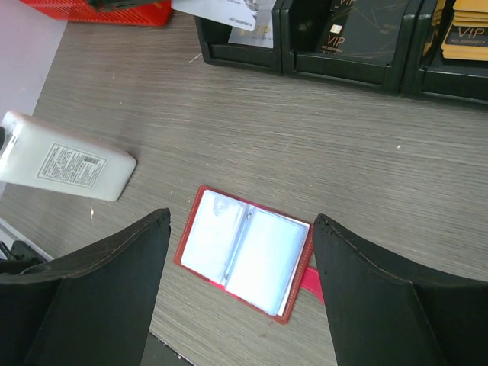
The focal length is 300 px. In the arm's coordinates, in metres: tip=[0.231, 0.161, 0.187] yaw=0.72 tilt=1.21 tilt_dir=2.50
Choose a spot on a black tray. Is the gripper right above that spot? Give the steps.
Black tray: pixel (300, 14)
Where the gripper would land: (328, 244)
Offset right in the image ≈ 0.008 m, ignoring height (the point only appears left of the landing spot because of the viewpoint)
Offset up in the image ≈ 0.218 m
Image right, in the arm's axes = (cos(yaw), sin(yaw)) = (cos(0.72), sin(0.72)) = (0.752, 0.659)
Image up, in the arm's axes = (-sin(yaw), cos(yaw)) = (-0.659, 0.752)
Move = offset right * image right + offset up * image up = 0.008 * (0.752, 0.659) + 0.218 * (-0.659, 0.752) = (-0.138, 0.169) m
New position = tip + move = (0.231, 0.161) + (-0.138, 0.169) = (0.093, 0.330) m
Length of the move = sqrt((-0.138)^2 + 0.169^2) = 0.218 m
Lined up (within 0.02 m)? 0.218 >= 0.02, so no
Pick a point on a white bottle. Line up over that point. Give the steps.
White bottle: pixel (43, 155)
Where the gripper would land: (328, 244)
Offset right in the image ≈ -0.284 m
Offset up in the image ≈ 0.100 m
Image right, in the arm's axes = (cos(yaw), sin(yaw)) = (cos(0.72), sin(0.72)) = (0.752, 0.659)
Image up, in the arm's axes = (-sin(yaw), cos(yaw)) = (-0.659, 0.752)
Move = offset right * image right + offset up * image up = -0.284 * (0.752, 0.659) + 0.100 * (-0.659, 0.752) = (-0.279, -0.112) m
New position = tip + move = (0.231, 0.161) + (-0.279, -0.112) = (-0.048, 0.049) m
Length of the move = sqrt((-0.279)^2 + (-0.112)^2) = 0.301 m
Lined up before moving (within 0.02 m)? 0.301 >= 0.02, so no
